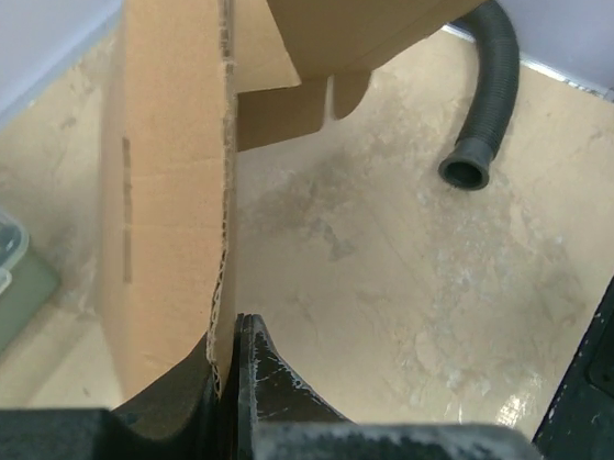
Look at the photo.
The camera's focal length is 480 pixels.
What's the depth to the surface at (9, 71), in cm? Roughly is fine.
60
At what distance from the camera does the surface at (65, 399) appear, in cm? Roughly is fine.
45
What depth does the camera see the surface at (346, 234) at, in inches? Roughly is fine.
21
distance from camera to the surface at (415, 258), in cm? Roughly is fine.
52
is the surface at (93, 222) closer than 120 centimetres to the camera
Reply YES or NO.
YES
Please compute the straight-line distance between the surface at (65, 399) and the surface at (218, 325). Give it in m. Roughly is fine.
0.43
